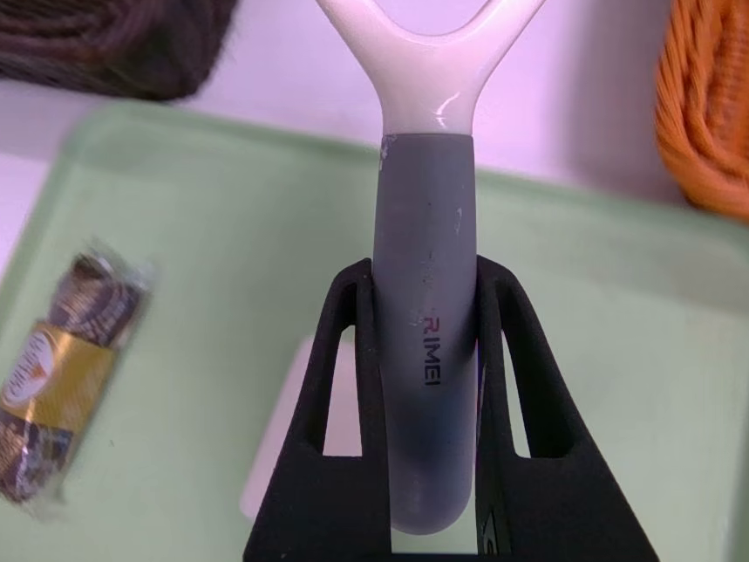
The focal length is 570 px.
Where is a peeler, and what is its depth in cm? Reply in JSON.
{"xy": [425, 274], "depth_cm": 10.7}
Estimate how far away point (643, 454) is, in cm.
24.9
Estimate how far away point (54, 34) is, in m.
0.234
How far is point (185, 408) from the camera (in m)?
0.282
